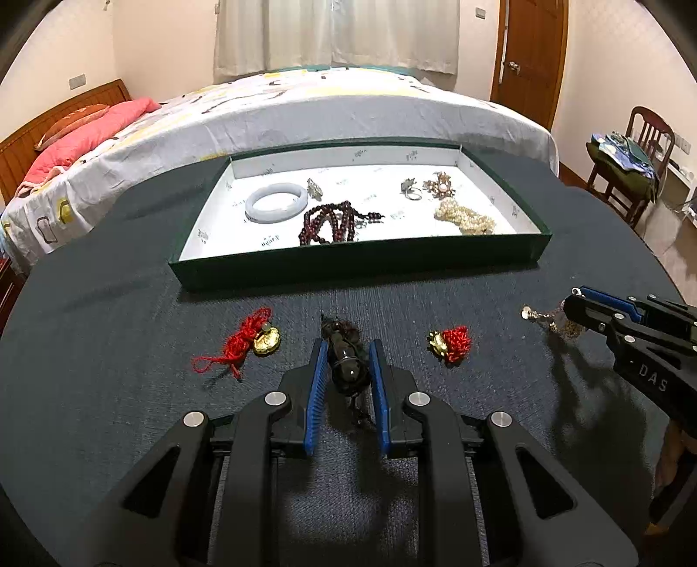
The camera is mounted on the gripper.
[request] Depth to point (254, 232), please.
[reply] Approx. 24.4cm.
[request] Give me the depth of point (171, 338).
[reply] Approx. 16.6cm.
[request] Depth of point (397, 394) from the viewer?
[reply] Approx. 8.3cm.
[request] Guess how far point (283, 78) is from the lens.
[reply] Approx. 98.2cm.
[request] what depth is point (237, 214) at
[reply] Approx. 26.8cm.
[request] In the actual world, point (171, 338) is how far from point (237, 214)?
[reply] Approx. 15.4cm.
